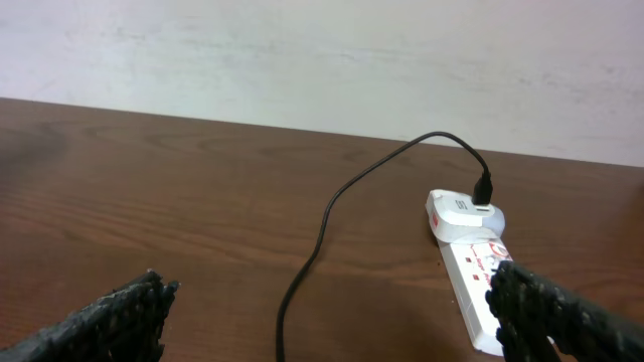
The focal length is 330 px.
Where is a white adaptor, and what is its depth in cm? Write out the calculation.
Position in the image: (468, 225)
Opposite edges: (450, 279), (511, 257)
Apparent size = sqrt((511 - 450)^2 + (279 - 257)^2) = 65 px
Physical size ≈ 6.7 cm
Distance from the camera = focal length * physical size / apparent size = 330 * 6.7 / 65 = 34.0 cm
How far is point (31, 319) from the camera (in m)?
0.258
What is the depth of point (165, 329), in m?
0.259
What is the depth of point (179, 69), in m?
0.590
